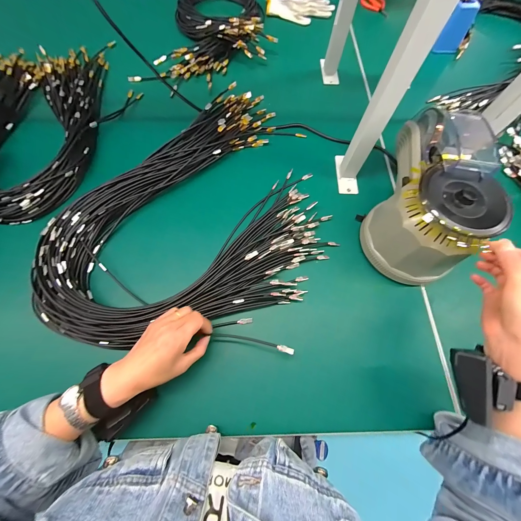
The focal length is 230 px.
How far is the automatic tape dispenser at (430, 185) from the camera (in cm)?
38.2
